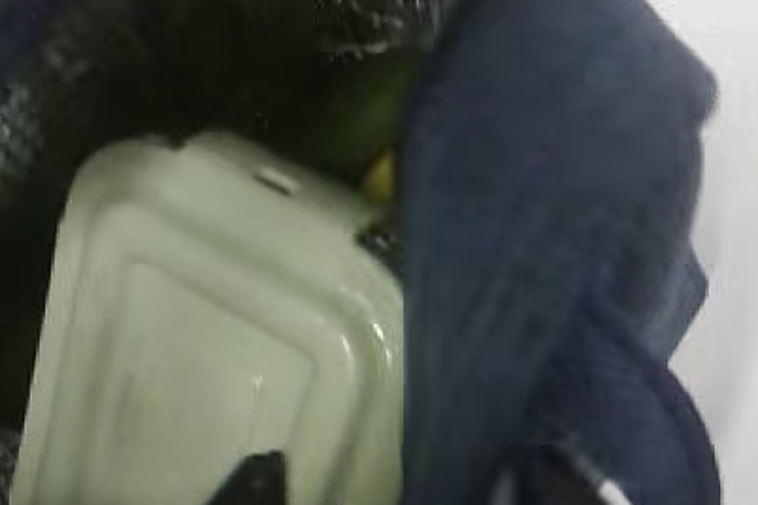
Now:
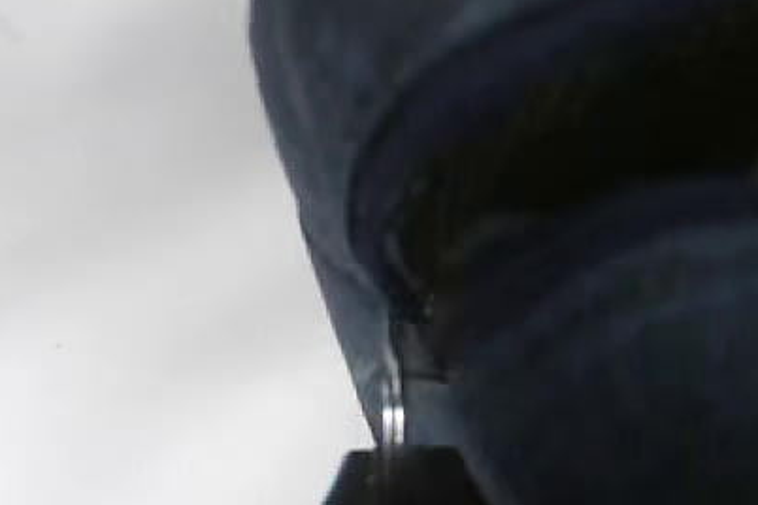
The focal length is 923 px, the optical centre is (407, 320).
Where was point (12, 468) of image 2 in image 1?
out of view
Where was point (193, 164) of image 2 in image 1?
out of view
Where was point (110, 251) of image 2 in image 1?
out of view
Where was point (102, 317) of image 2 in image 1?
out of view
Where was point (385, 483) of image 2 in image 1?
on the gripper
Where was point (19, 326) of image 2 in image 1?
out of view
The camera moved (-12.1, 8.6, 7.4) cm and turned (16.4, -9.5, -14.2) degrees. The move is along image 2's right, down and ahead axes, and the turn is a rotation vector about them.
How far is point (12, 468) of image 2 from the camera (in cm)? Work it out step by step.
Match in image 1: out of view, so can't triangulate
Estimated depth ≈ 23.7 cm
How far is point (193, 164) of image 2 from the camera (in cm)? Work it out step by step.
Match in image 1: out of view, so can't triangulate
Estimated depth ≈ 28.4 cm
